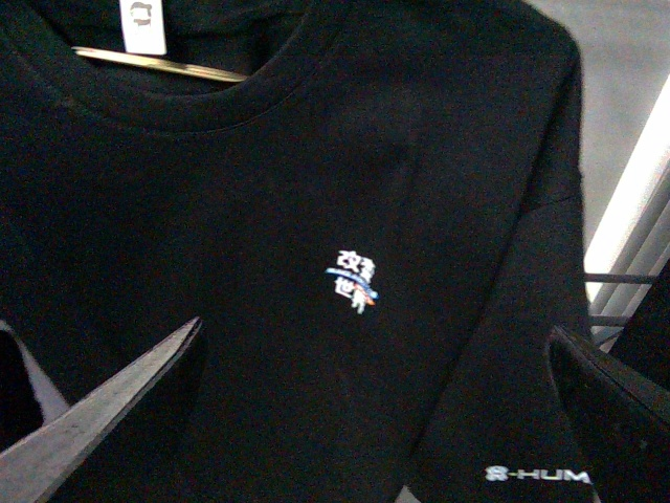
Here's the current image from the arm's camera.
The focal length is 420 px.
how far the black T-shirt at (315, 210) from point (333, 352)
approx. 112 millimetres
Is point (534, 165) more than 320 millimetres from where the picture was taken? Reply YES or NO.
NO
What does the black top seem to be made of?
It seems to be made of soft knitted fabric, such as cotton.
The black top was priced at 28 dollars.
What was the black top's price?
The black top was priced at 28 dollars.
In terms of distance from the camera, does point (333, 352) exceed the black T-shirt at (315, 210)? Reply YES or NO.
YES
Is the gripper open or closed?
It is open.
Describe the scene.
A black long-sleeved top hangs in front of the camera, with a small white, blue and orange design on the chest and pale lettering near the end of a sleeve. Two dark gripper fingers reach in from the lower left and right. A grey surface and thin metal bars are visible behind on the right.
